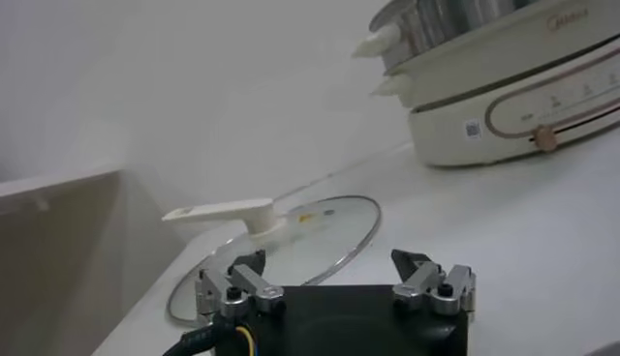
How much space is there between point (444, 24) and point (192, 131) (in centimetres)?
53.1

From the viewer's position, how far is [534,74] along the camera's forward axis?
12.66 inches

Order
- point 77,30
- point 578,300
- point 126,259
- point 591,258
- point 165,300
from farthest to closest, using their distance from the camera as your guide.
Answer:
point 126,259 > point 77,30 > point 165,300 > point 591,258 > point 578,300

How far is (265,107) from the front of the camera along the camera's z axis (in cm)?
68.7

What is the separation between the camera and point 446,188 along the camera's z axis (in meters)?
0.375

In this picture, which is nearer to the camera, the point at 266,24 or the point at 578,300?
the point at 578,300

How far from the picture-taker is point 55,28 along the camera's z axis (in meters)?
0.626

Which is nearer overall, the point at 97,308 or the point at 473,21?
the point at 473,21

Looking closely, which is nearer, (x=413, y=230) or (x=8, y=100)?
(x=413, y=230)

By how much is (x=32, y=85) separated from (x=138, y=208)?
320 millimetres

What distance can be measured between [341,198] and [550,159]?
0.268m

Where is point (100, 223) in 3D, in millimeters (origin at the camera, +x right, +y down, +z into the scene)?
(-475, 96, 703)

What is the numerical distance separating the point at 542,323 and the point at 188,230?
0.692 metres

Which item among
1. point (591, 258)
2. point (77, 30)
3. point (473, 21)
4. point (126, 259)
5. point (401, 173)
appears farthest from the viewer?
point (126, 259)

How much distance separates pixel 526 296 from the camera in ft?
0.590

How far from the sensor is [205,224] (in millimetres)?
731

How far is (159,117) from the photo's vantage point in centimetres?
67.3

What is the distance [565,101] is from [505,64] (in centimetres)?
6.8

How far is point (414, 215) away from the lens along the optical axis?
0.343 meters

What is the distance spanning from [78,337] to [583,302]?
3.143ft

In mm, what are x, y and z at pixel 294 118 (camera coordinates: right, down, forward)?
(-42, -137, 696)

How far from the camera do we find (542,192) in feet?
0.899

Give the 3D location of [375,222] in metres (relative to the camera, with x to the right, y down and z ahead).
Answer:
(0.069, 0.047, 0.354)
